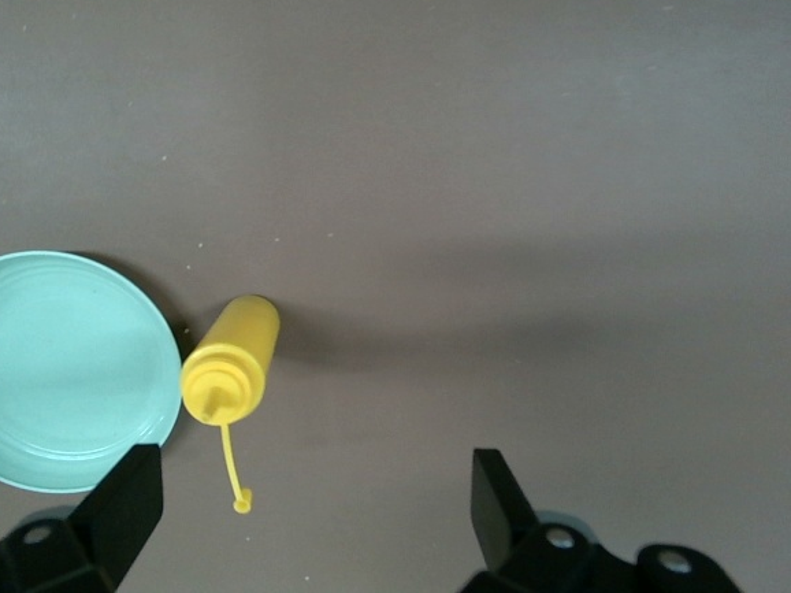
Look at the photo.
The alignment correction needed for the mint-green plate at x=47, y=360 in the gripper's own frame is 23.7 centimetres left and 4.6 centimetres down.
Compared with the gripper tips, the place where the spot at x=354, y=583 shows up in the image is lower.
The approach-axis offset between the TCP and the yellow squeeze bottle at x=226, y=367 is 12.8 centimetres.
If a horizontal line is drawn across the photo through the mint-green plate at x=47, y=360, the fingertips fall below it.
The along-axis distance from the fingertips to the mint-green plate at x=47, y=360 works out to 25.9 centimetres.
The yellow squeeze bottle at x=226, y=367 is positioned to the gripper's left.
